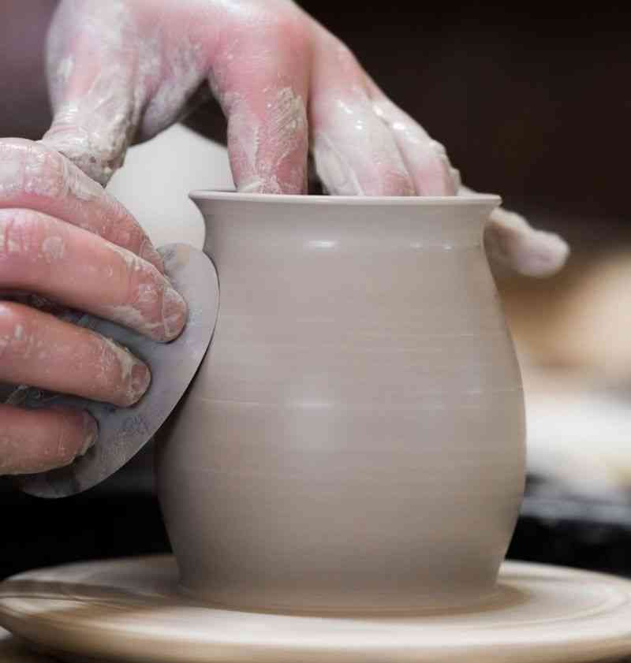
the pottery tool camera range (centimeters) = 57.7
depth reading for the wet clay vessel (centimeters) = 56.0
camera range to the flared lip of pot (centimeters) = 56.6
